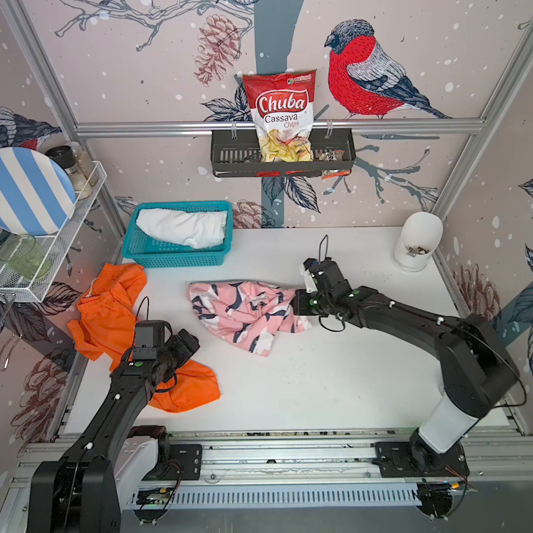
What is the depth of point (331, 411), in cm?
83.2
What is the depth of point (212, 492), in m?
0.716
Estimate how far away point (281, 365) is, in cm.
90.5
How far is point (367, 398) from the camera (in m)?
0.845
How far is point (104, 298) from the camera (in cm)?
98.2
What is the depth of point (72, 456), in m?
0.433
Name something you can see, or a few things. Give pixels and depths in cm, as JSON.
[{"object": "white shorts", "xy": [201, 229], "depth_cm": 115.1}, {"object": "clear spice jar", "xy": [84, 176], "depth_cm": 86.6}, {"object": "white ceramic holder", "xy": [421, 234], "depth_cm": 105.1}, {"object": "red Chuba chips bag", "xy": [284, 132], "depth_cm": 86.2}, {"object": "dark lid spice jar", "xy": [64, 154], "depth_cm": 80.6}]
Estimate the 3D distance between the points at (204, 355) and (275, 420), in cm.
25.8
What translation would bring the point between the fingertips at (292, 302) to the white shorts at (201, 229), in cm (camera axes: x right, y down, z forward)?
-30.1, -22.6, 23.5
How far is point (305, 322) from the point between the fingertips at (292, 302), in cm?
6.6
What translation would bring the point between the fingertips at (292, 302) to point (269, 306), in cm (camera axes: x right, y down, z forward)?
-6.4, 1.3, 1.0
